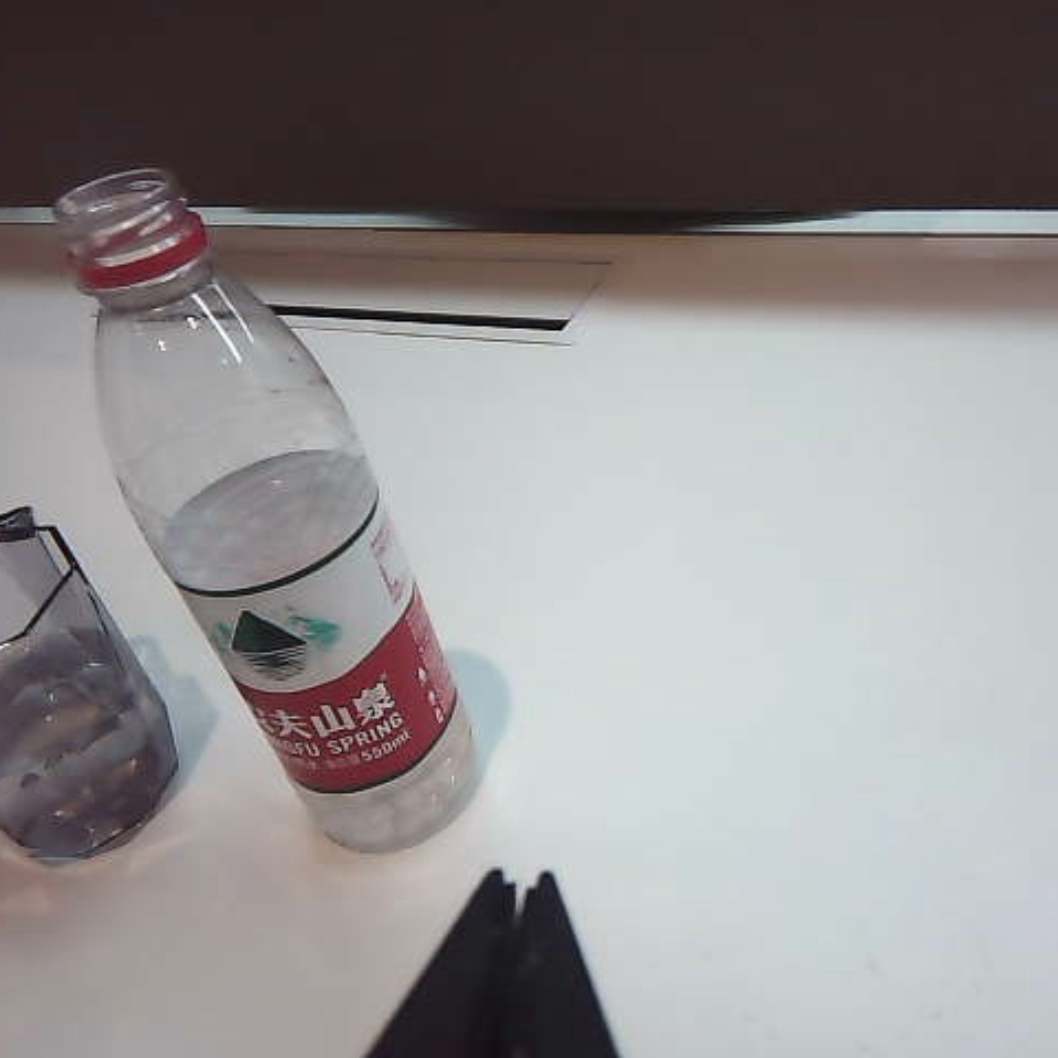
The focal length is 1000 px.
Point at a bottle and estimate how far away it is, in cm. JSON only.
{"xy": [287, 554], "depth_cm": 26.7}
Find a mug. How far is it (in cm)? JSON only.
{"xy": [34, 706], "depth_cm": 32.4}
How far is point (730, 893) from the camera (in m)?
0.317
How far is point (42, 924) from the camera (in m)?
0.347
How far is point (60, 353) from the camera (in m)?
0.710
